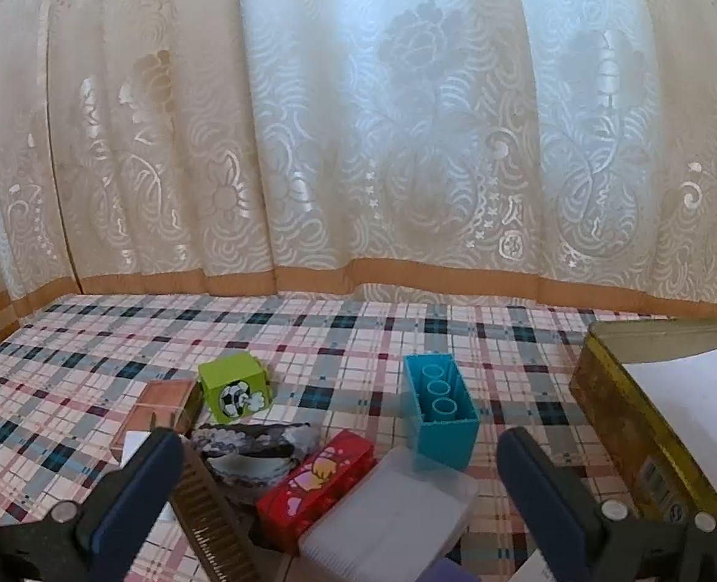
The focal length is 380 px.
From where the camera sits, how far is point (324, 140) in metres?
0.334

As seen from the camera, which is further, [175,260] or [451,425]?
[175,260]

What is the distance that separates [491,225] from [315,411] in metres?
0.240

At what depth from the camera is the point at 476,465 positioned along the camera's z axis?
0.631 ft

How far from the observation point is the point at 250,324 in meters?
0.351

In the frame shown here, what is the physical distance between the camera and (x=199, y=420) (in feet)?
0.747

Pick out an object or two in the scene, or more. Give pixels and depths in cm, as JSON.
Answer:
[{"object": "bench", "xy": [42, 358], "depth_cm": 28.8}]

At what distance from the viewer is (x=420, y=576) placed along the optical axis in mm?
113

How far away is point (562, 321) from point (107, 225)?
1.755ft

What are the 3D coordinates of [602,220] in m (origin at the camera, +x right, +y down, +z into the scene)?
(0.247, -0.076, 0.320)

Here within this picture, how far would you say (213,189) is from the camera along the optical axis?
0.359 metres

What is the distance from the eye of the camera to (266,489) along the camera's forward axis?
0.150 metres

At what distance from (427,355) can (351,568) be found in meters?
0.137

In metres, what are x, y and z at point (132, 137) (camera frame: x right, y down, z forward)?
(-0.248, -0.179, 0.342)

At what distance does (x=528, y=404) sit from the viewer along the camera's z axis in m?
0.239

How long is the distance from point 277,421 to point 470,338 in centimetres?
18.2

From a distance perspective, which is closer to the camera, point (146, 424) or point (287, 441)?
point (287, 441)

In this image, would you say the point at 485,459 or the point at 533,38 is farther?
the point at 533,38
